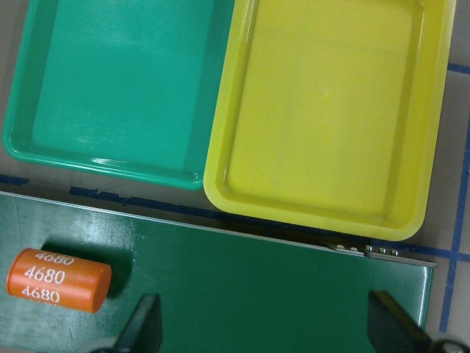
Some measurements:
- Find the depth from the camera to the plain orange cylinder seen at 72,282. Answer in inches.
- 12.7 inches from the camera.
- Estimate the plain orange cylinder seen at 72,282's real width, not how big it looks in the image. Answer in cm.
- About 4.5 centimeters, judging by the image.
